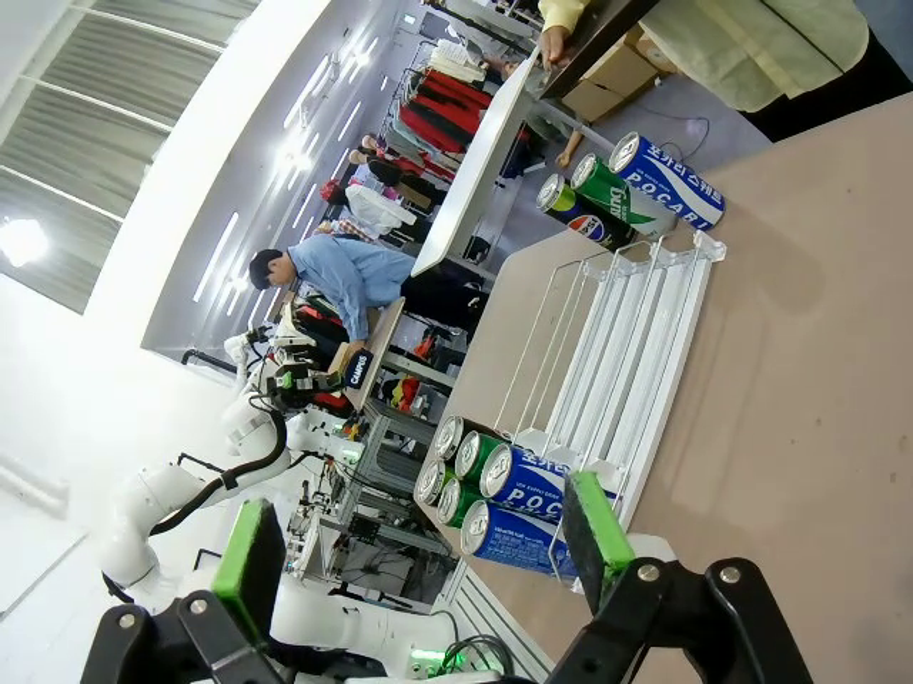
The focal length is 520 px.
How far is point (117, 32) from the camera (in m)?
3.015
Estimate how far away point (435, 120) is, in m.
4.035
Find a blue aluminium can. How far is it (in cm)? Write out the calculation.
Location: (521, 480)
Opposite edges: (516, 509), (533, 455)
Apparent size = √((533 − 516)² + (509 − 455)²) = 57 px
Real size ≈ 5.2 cm
Depth = focal length × real size ÷ apparent size = 520 × 5.2 ÷ 57 = 47.4 cm
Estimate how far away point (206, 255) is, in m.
4.197
